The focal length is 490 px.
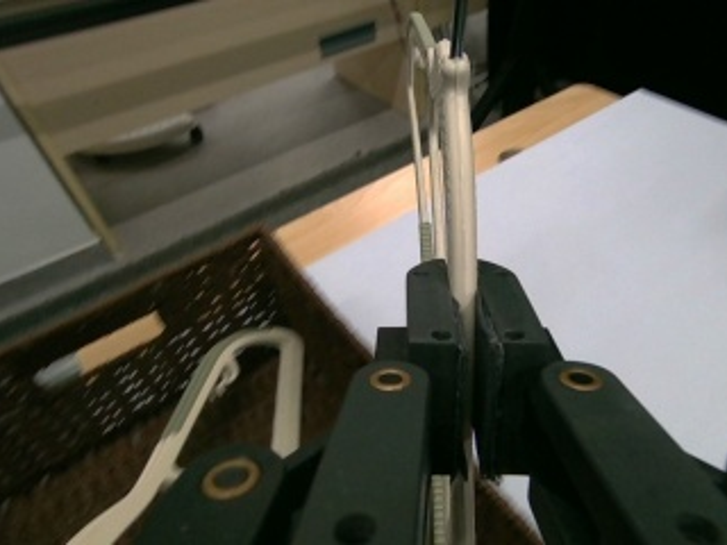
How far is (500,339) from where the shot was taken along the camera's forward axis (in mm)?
76

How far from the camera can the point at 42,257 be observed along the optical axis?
1.376m

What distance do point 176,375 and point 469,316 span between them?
353 mm

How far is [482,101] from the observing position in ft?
5.317

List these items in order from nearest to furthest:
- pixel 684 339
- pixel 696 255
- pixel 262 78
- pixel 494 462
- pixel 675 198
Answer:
pixel 494 462 < pixel 684 339 < pixel 696 255 < pixel 675 198 < pixel 262 78

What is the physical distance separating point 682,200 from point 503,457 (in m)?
0.563

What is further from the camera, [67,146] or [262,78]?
[262,78]

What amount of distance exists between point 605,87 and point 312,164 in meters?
0.964

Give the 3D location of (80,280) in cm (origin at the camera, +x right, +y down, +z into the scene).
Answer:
(-77.8, 2.2, 142.3)

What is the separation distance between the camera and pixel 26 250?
1.342 m

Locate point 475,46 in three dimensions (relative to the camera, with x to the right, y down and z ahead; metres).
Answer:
(0.474, -0.949, 2.022)

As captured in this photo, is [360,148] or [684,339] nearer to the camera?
[684,339]

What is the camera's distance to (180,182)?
1.719m

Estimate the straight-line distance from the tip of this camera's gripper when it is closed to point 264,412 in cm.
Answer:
30.9

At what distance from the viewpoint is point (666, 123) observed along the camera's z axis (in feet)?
2.075

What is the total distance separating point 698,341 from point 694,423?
8.2 cm

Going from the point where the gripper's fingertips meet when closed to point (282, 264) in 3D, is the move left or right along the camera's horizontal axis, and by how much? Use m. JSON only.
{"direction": "left", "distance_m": 0.075}

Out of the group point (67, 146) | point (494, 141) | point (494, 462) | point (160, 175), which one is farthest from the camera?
point (160, 175)

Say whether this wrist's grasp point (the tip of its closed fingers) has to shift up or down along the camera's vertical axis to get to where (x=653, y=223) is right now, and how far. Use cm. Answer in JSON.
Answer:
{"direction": "up", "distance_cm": 5.9}

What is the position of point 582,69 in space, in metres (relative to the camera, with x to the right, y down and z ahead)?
(0.666, -0.618, 1.433)

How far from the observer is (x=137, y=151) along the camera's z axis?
1884 millimetres

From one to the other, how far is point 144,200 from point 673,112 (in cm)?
152.2

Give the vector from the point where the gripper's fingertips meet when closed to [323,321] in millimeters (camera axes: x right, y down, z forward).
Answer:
(-45, 25, 206)

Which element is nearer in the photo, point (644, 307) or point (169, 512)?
point (169, 512)

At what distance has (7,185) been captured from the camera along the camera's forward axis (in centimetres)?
123.7

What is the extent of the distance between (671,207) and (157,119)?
130.4 cm

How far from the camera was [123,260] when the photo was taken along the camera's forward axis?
146.0 centimetres
